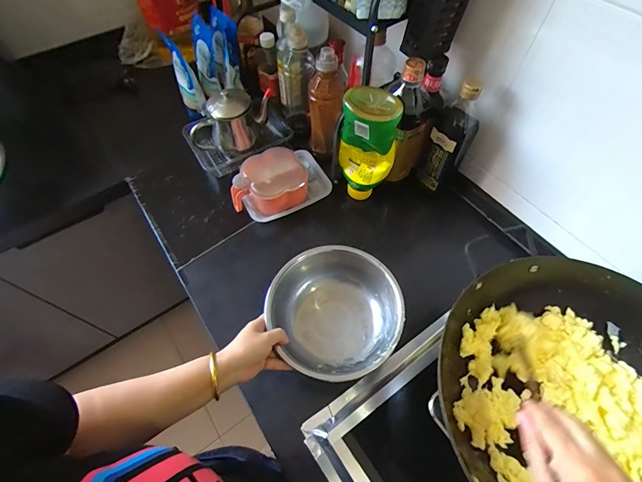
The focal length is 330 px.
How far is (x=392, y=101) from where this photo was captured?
0.517m

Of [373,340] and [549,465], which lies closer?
[549,465]

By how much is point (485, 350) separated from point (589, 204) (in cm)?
32.3

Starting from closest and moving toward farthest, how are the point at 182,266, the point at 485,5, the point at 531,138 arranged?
the point at 485,5, the point at 531,138, the point at 182,266

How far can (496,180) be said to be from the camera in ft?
2.110

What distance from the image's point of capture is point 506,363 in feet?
1.487

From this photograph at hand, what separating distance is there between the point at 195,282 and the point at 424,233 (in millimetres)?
507

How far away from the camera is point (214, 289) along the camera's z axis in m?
0.620

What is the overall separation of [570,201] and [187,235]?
0.709m

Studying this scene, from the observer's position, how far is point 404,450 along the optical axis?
2.046ft

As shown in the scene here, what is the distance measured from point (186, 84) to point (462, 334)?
0.746 metres

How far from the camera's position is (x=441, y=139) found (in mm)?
599

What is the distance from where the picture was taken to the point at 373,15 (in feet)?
1.526

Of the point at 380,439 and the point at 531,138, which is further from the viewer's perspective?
the point at 380,439

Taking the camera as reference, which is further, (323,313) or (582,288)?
(323,313)

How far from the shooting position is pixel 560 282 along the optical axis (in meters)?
0.463

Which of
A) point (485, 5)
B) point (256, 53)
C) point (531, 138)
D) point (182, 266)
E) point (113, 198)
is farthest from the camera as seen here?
point (256, 53)

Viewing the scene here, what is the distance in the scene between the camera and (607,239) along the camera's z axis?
1.789ft

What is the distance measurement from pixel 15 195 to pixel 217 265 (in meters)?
0.430

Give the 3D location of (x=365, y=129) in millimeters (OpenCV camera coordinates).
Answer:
(72, -180, 537)

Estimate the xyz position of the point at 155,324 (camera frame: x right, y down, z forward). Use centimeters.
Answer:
(-61.5, 30.9, 123.7)

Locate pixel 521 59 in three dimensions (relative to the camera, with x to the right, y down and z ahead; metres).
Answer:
(0.304, -0.274, 0.503)

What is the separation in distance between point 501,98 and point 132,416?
698 millimetres
